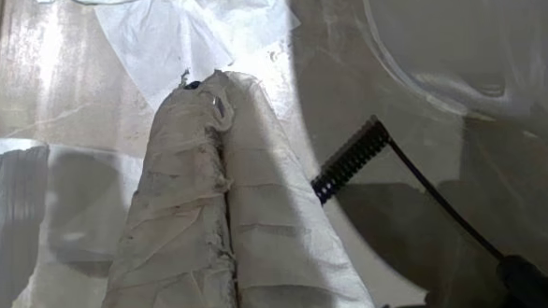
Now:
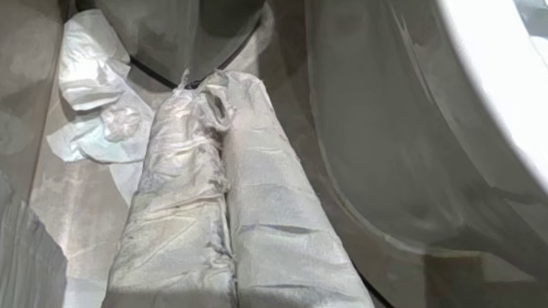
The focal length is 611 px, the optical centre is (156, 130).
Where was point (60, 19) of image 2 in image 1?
out of view
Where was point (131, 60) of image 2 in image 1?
out of view
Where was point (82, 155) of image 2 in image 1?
out of view
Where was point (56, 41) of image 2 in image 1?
out of view
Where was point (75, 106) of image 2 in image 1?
out of view
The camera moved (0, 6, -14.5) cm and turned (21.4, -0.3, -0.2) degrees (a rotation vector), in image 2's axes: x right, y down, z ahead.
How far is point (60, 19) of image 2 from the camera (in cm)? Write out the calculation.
In image 1: out of view, so can't triangulate
Depth ≈ 75.6 cm
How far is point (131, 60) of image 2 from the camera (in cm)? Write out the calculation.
In image 1: out of view, so can't triangulate
Depth ≈ 77.5 cm
